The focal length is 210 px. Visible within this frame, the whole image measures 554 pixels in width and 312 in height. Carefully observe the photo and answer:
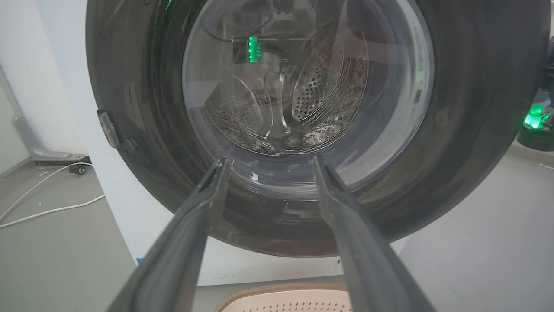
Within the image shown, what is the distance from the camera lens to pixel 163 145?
0.292 metres

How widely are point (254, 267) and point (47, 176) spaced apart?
1031 millimetres

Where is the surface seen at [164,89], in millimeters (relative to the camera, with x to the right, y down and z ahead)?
(-141, -77, 269)

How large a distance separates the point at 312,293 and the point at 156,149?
38.0 centimetres

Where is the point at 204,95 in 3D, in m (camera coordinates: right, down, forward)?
(-0.105, -0.080, 0.312)

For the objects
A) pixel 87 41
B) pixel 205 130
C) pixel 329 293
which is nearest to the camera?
pixel 87 41

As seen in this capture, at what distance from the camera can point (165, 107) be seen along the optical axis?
278 millimetres

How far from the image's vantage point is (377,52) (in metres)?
0.310

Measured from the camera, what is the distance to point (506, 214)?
77.0 cm

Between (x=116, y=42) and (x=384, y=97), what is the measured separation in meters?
0.362

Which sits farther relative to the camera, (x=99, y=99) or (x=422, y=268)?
(x=422, y=268)

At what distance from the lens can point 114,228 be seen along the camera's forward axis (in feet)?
2.192

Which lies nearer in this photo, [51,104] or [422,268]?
[422,268]

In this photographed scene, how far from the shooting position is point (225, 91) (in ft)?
1.088

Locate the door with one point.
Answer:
(467,130)

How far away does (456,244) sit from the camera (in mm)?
671

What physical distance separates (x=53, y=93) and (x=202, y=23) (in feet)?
3.103

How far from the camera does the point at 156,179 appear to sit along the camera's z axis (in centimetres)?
30.6
